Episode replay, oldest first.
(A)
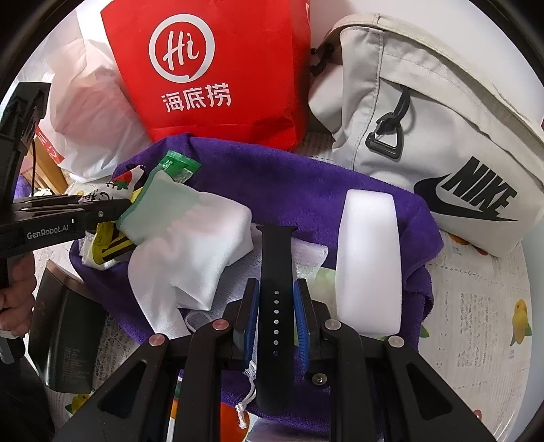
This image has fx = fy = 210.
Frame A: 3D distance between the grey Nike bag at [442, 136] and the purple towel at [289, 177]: 15 cm.
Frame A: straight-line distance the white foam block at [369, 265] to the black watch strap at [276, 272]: 6 cm.
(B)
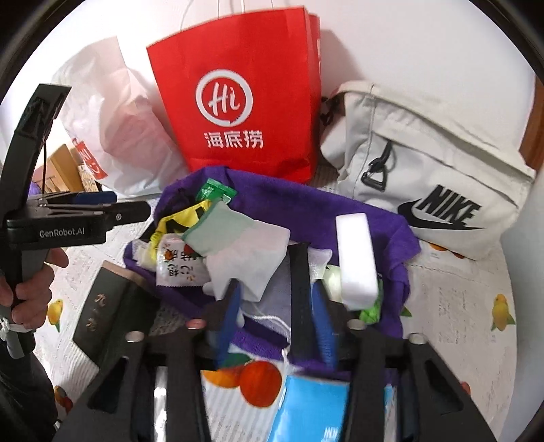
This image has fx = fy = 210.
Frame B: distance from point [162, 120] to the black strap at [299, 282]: 38 cm.
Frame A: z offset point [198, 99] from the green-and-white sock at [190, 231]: 4 cm.
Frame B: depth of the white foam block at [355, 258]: 16 cm.
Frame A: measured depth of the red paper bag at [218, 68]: 15 cm.
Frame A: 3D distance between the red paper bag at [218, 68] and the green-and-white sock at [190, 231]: 16 cm.
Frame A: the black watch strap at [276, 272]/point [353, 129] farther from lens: Point [353, 129].
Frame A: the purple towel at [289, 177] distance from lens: 21 cm.
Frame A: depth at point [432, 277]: 16 cm.
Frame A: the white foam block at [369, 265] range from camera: 9 cm.
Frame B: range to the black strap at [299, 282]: 21 cm.
